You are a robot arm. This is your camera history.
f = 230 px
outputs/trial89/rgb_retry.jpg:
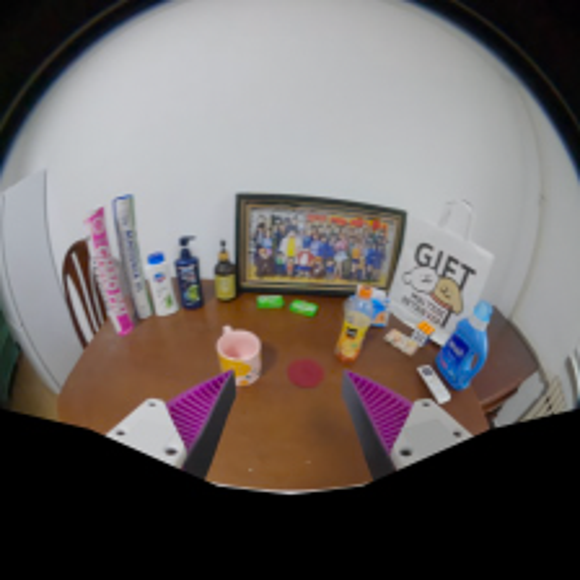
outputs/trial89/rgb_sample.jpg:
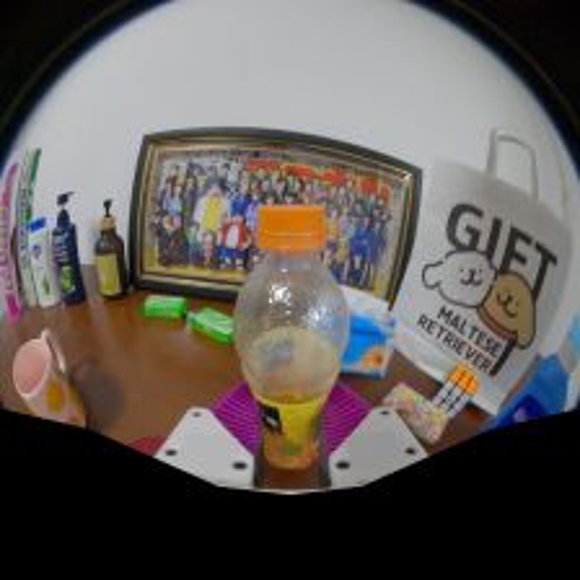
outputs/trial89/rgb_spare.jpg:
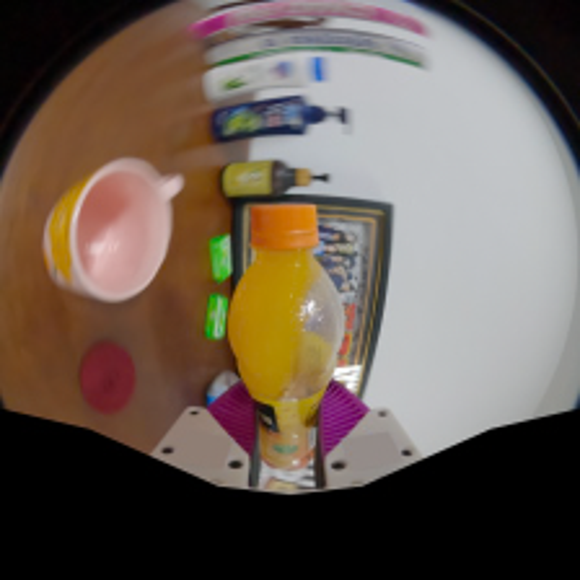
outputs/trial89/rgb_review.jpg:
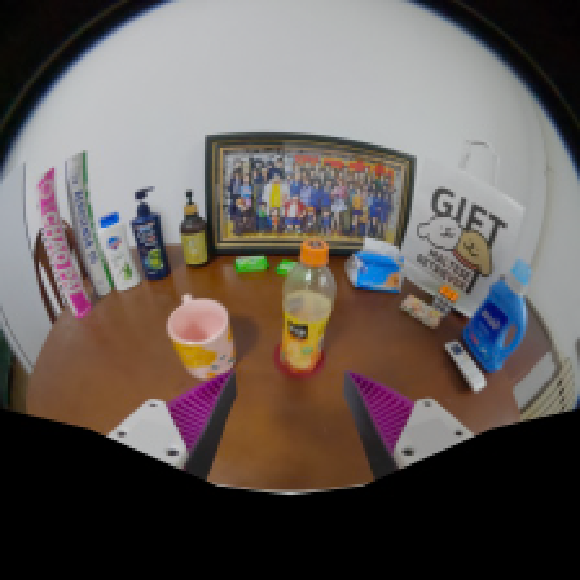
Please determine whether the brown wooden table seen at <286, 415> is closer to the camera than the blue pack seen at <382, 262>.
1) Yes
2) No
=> 1
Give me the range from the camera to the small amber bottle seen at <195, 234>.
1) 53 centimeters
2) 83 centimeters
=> 1
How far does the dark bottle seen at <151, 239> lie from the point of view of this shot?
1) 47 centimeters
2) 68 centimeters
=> 1
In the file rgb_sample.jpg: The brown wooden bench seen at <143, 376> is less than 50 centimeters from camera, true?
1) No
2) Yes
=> 2
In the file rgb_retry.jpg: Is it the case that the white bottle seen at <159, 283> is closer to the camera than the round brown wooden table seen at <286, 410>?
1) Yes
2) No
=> 2
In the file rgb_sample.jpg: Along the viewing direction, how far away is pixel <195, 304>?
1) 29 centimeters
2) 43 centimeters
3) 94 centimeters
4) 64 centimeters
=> 2
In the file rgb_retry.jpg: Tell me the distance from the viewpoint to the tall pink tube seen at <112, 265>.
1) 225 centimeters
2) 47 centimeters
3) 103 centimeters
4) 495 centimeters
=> 2
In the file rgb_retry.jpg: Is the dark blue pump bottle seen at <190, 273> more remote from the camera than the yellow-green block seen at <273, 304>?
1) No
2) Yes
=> 1
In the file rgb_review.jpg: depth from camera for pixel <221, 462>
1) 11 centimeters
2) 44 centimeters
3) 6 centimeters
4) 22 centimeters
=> 4
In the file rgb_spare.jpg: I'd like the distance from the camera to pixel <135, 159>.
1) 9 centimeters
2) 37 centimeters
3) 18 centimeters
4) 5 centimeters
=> 3
